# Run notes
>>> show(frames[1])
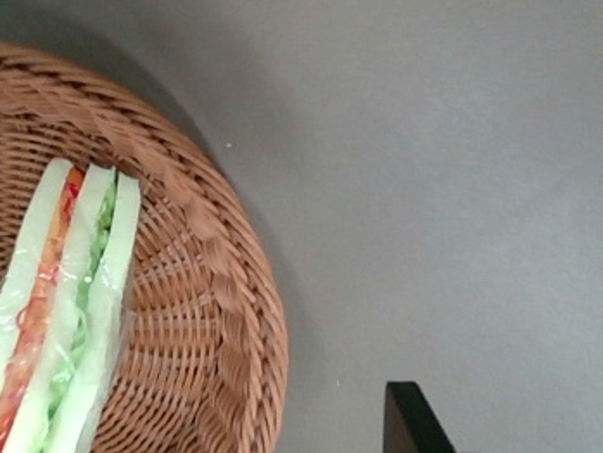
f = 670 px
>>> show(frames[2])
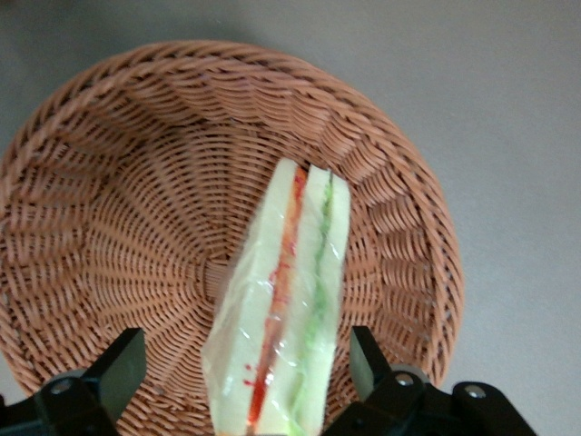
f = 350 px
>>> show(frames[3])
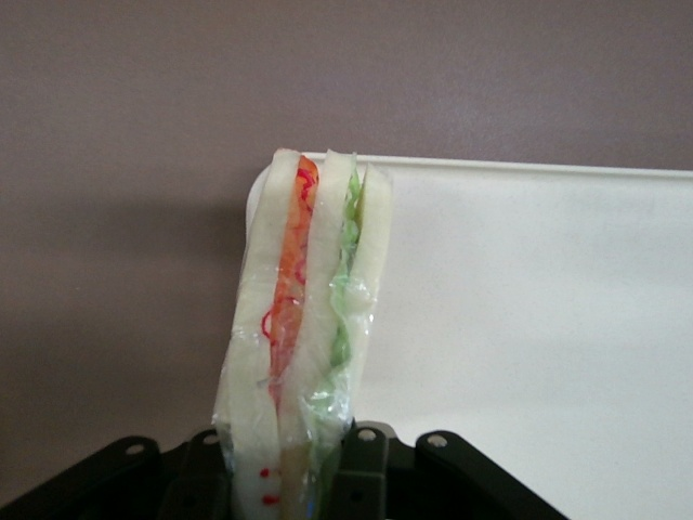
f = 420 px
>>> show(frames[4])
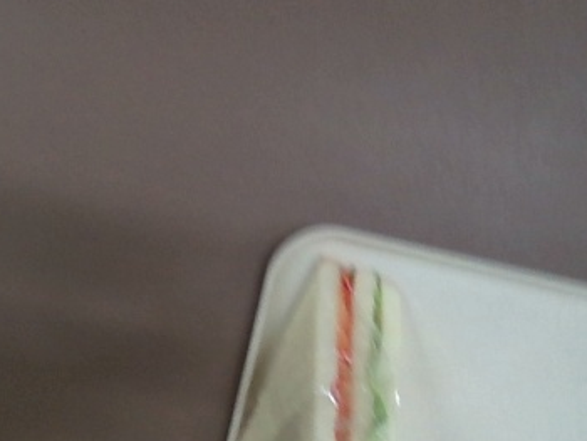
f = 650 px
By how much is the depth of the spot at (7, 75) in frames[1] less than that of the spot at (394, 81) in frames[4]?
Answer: 9.5 centimetres.
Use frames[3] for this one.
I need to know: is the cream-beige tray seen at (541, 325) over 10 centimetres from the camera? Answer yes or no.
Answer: Yes.
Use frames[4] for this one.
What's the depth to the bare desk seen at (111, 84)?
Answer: Approx. 36.6 centimetres.
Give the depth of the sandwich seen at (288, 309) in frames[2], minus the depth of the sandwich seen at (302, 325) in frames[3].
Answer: 3.4 centimetres.
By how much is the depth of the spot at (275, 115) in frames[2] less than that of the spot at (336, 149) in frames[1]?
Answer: 12.2 centimetres.
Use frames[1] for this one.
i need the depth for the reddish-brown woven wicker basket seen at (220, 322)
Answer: Approx. 34.9 centimetres.
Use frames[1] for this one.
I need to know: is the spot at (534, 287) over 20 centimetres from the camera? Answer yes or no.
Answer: Yes.
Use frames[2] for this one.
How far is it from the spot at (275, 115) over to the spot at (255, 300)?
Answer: Approx. 11.4 centimetres.
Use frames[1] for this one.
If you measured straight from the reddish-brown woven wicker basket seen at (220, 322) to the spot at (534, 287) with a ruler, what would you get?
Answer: Approx. 16.2 centimetres.
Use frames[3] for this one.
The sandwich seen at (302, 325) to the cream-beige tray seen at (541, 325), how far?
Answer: Approx. 19.0 centimetres.
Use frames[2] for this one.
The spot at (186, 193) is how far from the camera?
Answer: Approx. 23.9 centimetres.
